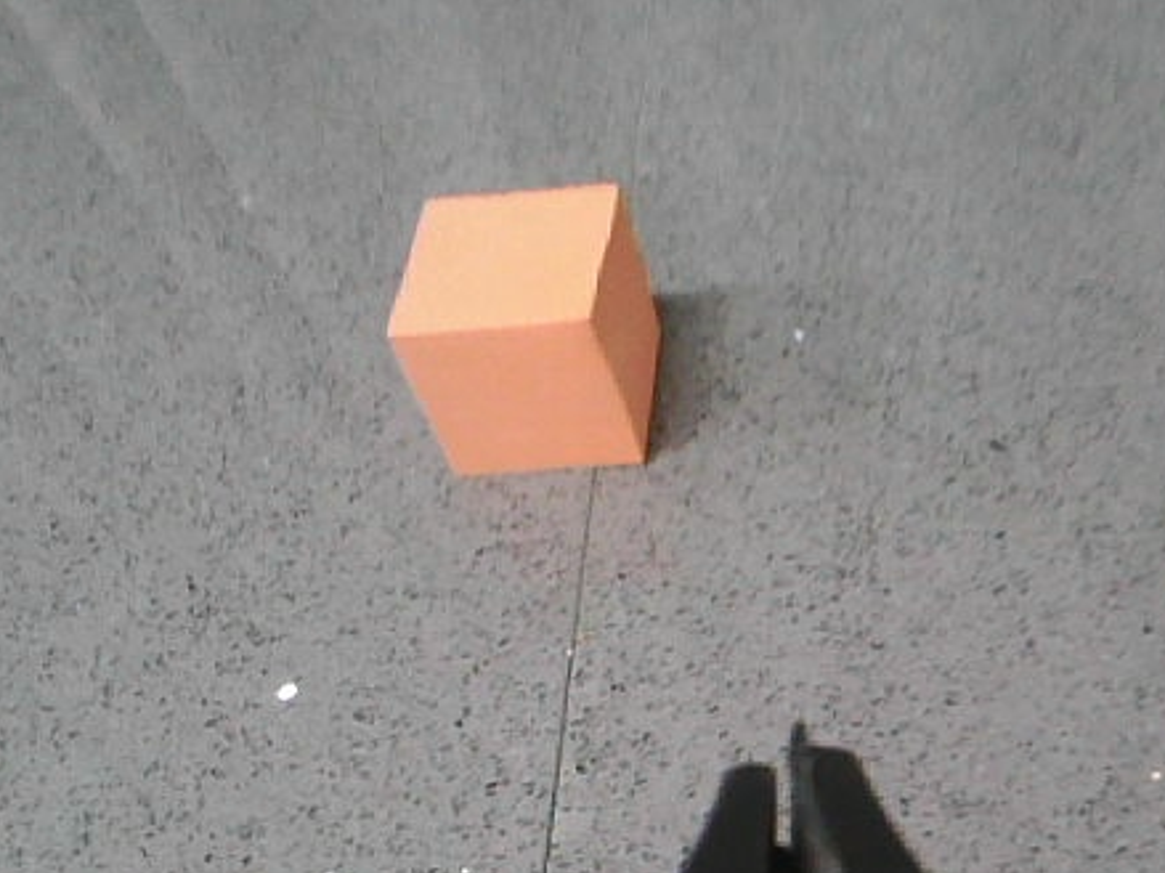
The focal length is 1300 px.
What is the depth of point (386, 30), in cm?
58.9
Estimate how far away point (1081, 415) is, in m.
0.395
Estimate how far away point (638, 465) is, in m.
0.405
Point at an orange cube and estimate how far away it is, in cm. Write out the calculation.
Pixel: (526, 322)
Endpoints: (514, 195), (533, 468)
Span in the image = sqrt((533 - 514)^2 + (468 - 195)^2) = 274 px
Real span: about 8.2 cm
Depth = focal length * real span / span in the image = 1300 * 8.2 / 274 = 38.9 cm
